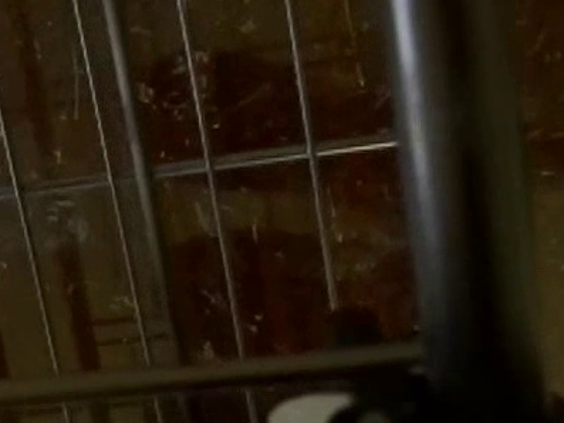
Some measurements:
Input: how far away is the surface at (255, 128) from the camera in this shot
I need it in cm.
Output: Approx. 46.0 centimeters
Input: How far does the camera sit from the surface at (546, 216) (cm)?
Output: Approx. 45.0 centimeters
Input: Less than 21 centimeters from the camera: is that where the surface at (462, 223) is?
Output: Yes
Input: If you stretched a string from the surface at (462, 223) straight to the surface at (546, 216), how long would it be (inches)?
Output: Approx. 13.5 inches
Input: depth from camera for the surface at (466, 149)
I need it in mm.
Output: Approx. 116 millimeters
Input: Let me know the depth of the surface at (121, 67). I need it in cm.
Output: Approx. 46.2 centimeters
